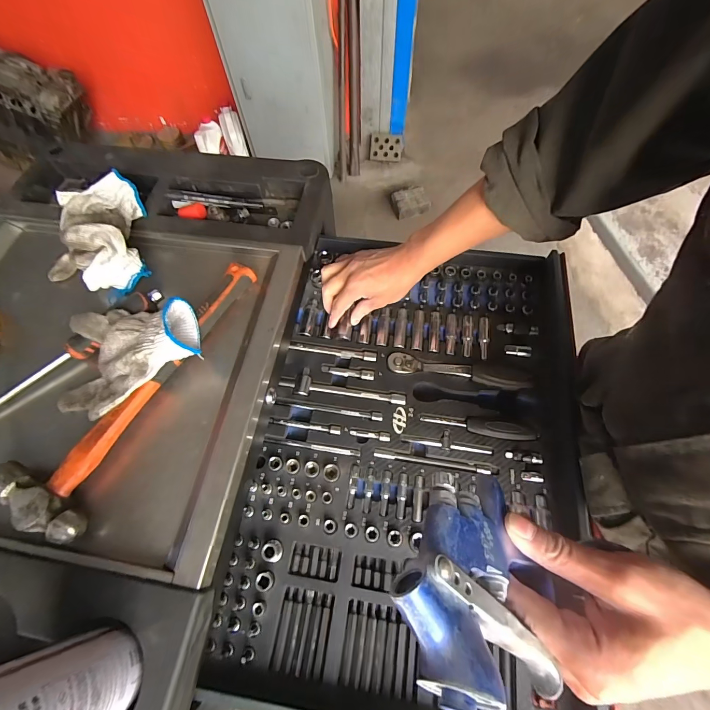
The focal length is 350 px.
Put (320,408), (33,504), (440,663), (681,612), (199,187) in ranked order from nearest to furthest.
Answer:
1. (440,663)
2. (681,612)
3. (33,504)
4. (320,408)
5. (199,187)

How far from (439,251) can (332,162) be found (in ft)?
5.615

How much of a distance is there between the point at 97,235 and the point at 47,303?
0.126 m

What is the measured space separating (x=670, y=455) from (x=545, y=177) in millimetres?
246

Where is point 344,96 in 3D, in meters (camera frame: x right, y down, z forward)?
(-0.051, -1.231, 1.674)

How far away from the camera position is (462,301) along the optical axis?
21.17 inches

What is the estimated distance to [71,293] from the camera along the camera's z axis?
45.5cm

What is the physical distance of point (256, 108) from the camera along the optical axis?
1536 mm

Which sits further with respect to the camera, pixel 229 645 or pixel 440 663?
pixel 229 645

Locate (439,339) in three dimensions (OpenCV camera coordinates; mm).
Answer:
(122, -22, 510)

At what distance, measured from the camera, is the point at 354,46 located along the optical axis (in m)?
1.559

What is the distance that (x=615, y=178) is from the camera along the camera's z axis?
270mm

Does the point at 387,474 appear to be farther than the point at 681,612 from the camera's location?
Yes

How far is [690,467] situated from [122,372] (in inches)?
18.24

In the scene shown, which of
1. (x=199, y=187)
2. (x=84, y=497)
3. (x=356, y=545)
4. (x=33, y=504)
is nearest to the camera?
(x=33, y=504)

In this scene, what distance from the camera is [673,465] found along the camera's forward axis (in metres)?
0.209

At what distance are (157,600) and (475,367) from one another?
42.1 cm

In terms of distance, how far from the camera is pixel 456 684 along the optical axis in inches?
5.68

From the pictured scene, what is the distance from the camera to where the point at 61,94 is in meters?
1.558

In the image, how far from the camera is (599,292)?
1.506 m

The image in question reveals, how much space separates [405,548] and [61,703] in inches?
11.75

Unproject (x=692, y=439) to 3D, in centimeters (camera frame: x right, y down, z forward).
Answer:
(18.9, 4.7, 19.7)

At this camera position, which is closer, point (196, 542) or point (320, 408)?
point (196, 542)
